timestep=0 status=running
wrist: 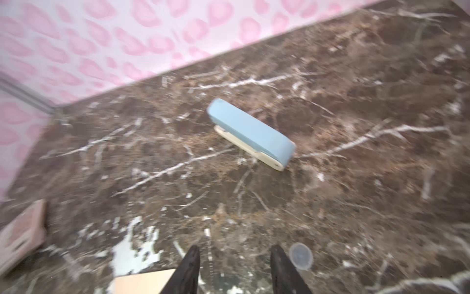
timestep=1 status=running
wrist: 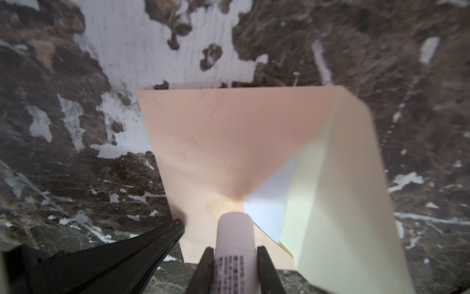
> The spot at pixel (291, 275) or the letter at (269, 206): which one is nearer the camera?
the letter at (269, 206)
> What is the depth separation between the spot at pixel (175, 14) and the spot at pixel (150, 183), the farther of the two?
around 4.5 centimeters
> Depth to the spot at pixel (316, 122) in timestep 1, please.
around 10.0 centimeters
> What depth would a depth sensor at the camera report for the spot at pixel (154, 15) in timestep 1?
around 8.2 centimeters
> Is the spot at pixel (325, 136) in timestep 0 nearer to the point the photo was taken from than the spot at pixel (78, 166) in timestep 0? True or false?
true
